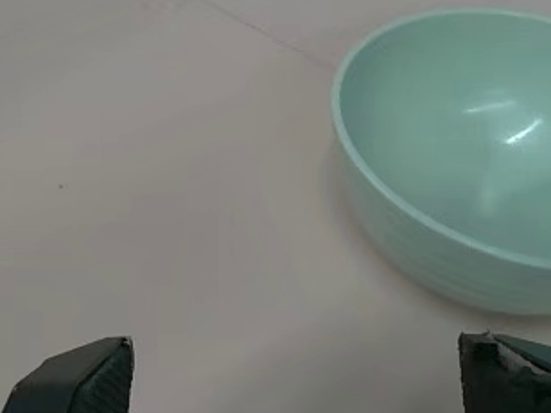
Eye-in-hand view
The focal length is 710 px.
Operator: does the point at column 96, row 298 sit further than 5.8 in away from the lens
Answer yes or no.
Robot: yes
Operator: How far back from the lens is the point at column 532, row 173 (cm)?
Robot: 27.7 cm
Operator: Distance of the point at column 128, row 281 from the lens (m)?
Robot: 0.241 m
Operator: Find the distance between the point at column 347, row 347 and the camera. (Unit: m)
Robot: 0.232 m
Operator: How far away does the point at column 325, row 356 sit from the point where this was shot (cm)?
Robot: 22.9 cm
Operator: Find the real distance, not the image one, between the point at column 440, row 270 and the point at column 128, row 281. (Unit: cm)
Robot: 10.4 cm
